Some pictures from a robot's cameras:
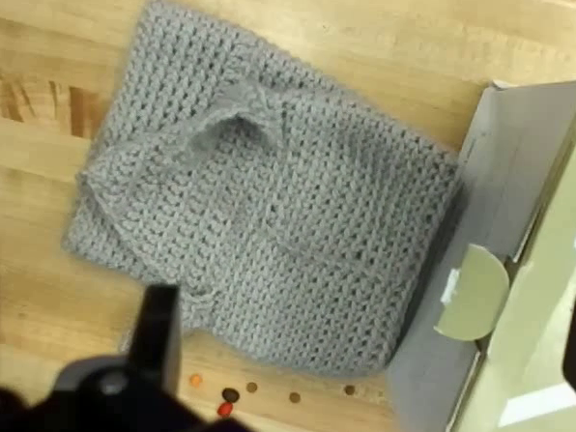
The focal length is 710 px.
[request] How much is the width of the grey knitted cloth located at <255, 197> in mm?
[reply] 183 mm
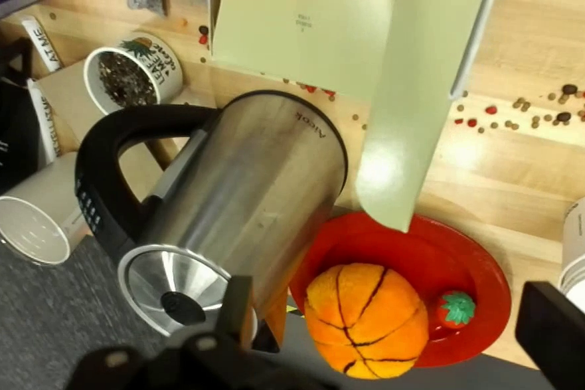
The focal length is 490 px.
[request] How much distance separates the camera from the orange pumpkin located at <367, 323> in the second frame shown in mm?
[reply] About 520 mm from the camera.
